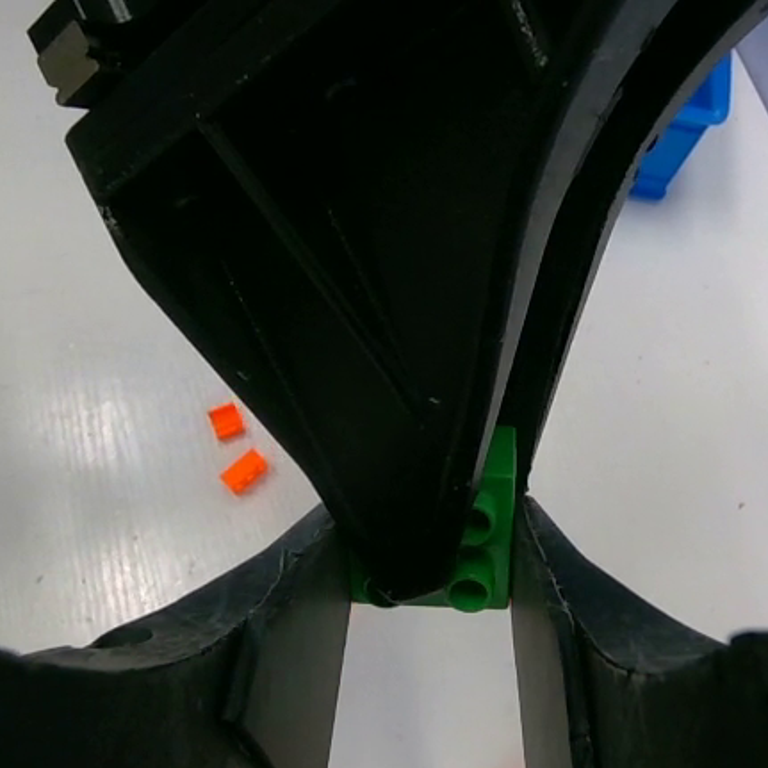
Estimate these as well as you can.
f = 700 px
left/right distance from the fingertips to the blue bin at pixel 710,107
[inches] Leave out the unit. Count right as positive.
5.8

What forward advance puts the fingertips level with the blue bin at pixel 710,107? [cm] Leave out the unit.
31.4

